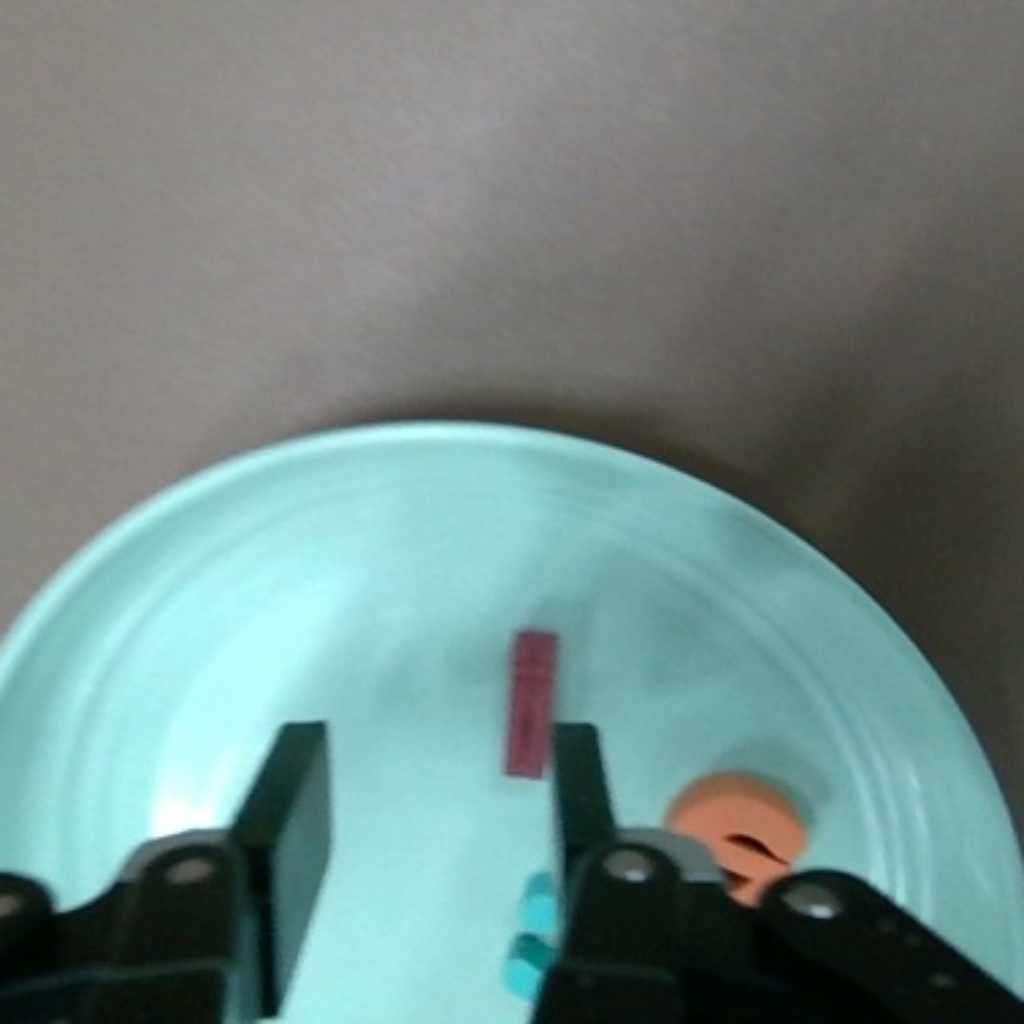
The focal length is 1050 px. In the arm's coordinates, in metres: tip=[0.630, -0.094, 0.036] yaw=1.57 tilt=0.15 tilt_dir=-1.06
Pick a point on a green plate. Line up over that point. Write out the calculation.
Green plate: pixel (345, 578)
Spot straight below the gripper: (471, 682)
Error right in the image ≈ -0.023 m
Error up in the image ≈ 0.021 m
Image right, in the arm's axes = (cos(yaw), sin(yaw)) = (cos(1.57), sin(1.57)) = (0.001, 1.000)
Image up, in the arm's axes = (-sin(yaw), cos(yaw)) = (-1.000, 0.001)
Move = error right × image right + error up × image up = -0.023 × (0.001, 1.000) + 0.021 × (-1.000, 0.001) = (-0.021, -0.023) m
Target = tip + move = (0.630, -0.094) + (-0.021, -0.023) = (0.609, -0.117) m
Length of the move = √((-0.021)² + (-0.023)²) = 0.031 m
Already lined up (within 0.02 m)? 0.031 ≥ 0.02, so no
